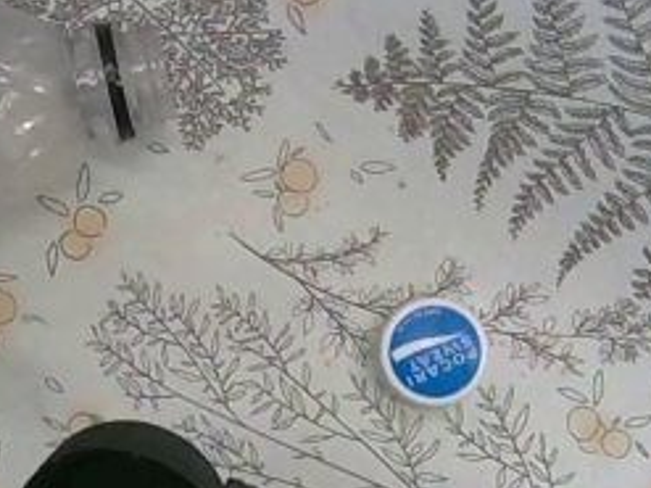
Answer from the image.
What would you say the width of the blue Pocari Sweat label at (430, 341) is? Around 1.1 in across.
